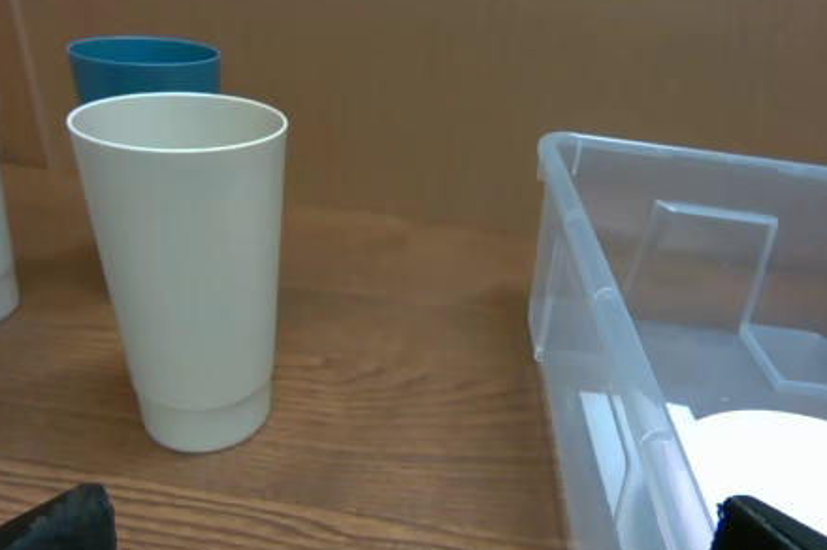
Compared with the jaws, the blue cup at (108, 72) is off to the left.
The gripper's remaining advance to be level with the blue cup at (108, 72) is 29.6 cm.
In the gripper's camera frame, the direction toward the blue cup at (108, 72) is up.
